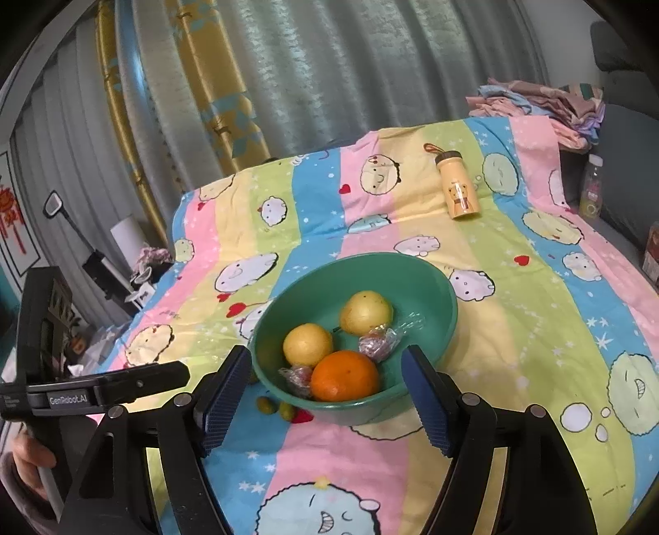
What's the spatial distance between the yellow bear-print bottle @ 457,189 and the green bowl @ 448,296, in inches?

12.7 in

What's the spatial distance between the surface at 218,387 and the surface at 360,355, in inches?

6.8 in

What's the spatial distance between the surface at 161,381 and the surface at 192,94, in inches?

48.6 in

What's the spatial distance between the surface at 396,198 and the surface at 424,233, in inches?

4.8 in

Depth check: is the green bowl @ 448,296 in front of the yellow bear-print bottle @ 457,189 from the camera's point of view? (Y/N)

Y

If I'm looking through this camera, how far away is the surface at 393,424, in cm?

20.1 cm

